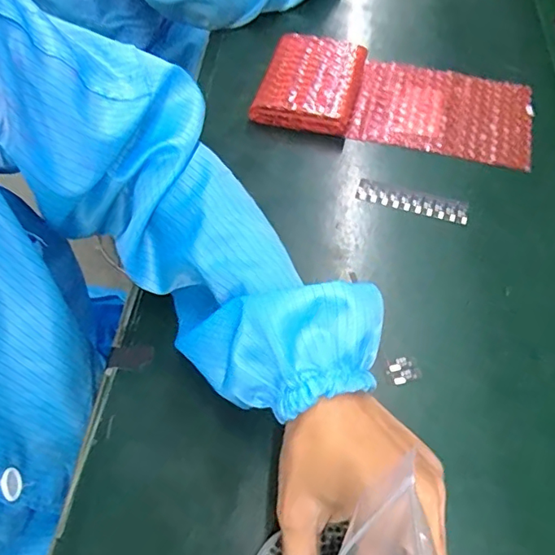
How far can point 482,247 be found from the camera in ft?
1.412

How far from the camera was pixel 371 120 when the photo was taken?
503 mm

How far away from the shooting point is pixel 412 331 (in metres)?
0.390

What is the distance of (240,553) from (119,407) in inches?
5.09

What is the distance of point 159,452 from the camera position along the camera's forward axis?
1.150ft

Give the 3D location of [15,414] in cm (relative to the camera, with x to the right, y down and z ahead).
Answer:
(-16.5, 8.7, 32.4)

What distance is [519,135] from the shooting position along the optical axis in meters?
0.490

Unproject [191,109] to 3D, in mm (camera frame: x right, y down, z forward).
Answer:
(-56, -109, 335)

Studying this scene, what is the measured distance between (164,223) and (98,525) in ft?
0.646

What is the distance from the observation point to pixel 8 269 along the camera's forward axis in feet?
0.951

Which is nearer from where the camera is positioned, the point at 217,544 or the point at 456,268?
the point at 217,544

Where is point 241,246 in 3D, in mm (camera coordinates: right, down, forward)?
(-21, -19, 303)

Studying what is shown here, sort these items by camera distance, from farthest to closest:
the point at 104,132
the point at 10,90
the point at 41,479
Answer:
the point at 41,479 → the point at 104,132 → the point at 10,90

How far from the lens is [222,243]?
0.994 ft

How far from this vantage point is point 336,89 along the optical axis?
0.495 m

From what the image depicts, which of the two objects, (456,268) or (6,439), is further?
(456,268)

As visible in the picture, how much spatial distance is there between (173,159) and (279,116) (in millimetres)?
202

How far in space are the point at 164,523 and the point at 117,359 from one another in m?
0.120

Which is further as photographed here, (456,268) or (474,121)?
(474,121)

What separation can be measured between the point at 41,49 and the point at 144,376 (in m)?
0.221

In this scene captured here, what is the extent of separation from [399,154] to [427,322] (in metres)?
0.176

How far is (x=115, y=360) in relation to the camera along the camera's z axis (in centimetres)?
38.2

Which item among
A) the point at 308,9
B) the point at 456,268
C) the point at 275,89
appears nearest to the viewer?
the point at 456,268
